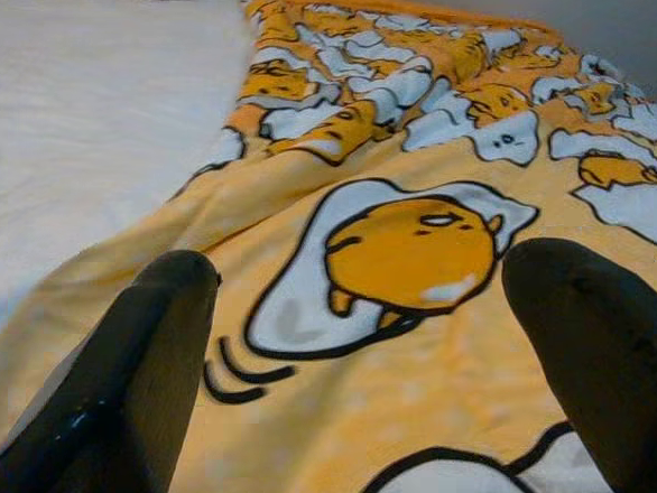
How far back is the point at <157, 90> relative to the point at <387, 374>, as seen by the camera? Tell me briefly. Just about 390 mm.
How far is the point at <193, 379> from where the picture was taken? Tell me briefly. Maybe 89 mm.
How much distance separates the camera from the point at <18, 333>? Tell me briefly. Estimated at 236 mm.
Depth estimate for the point at <352, 208>, please. Tell me briefly. 364 mm.
I want to know how far the point at <157, 90> is from the point at <193, 379>. Tell me briefly. About 654 mm.
hey which is further back, the point at <178, 228> or the point at <73, 197>
Tell me briefly. The point at <73, 197>.
What's the distance between the point at <387, 374> and the point at <18, 333>? Tell me briefly. Around 198 mm.
From the point at <178, 228>, how far is the point at <73, 197>? Tell me briefly. The distance is about 187 mm.
